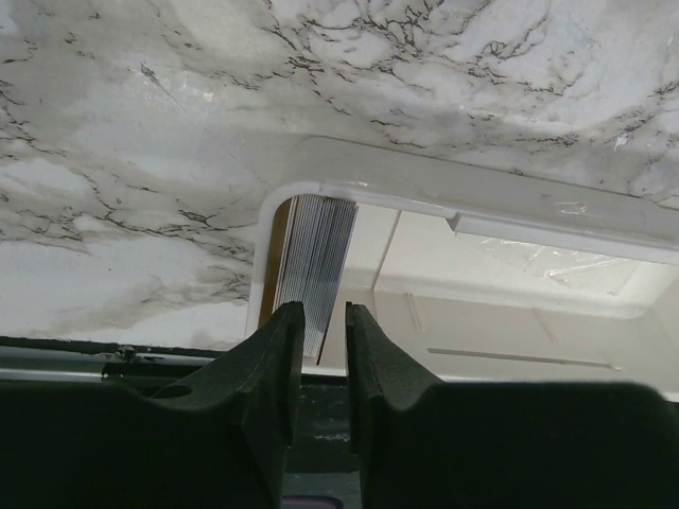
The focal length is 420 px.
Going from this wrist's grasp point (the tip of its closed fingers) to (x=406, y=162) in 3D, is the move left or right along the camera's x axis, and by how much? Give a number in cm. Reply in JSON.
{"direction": "right", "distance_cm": 3.5}

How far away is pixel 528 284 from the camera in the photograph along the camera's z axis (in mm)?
252

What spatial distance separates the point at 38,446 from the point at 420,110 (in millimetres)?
185

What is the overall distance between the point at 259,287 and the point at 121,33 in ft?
0.366

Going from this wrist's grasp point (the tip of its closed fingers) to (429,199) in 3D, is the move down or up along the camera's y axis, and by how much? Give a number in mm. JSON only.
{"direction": "up", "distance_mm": 40}

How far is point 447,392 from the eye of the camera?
3.3 cm

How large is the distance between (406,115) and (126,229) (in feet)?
0.491

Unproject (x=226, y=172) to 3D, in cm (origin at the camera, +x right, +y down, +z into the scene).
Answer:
(-5.5, -4.1, 19.7)

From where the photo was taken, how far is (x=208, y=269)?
231mm

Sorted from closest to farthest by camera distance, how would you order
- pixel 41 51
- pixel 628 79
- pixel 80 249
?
pixel 41 51, pixel 628 79, pixel 80 249

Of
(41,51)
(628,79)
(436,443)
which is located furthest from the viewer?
(628,79)

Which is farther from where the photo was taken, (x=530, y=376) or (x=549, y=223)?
(x=530, y=376)

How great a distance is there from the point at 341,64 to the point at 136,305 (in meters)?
0.176

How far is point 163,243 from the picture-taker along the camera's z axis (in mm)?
217

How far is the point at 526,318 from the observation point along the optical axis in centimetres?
25.5

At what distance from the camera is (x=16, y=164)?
18.6 cm

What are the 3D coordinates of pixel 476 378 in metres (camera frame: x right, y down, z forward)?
(0.068, 0.060, 0.211)

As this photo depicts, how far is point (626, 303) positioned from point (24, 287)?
366mm

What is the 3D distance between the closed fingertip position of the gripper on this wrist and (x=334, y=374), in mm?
61

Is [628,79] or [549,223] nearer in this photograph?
[549,223]

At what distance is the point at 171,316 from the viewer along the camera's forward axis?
0.250 m

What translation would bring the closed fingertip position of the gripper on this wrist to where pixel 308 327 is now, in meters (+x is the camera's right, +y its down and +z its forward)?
(-0.009, 0.011, 0.033)

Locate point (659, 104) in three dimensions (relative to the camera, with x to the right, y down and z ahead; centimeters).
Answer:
(15.0, -7.3, 19.4)

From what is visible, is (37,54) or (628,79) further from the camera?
(628,79)

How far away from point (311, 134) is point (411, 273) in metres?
0.098

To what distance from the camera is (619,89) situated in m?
0.189

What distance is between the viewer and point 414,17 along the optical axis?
164mm
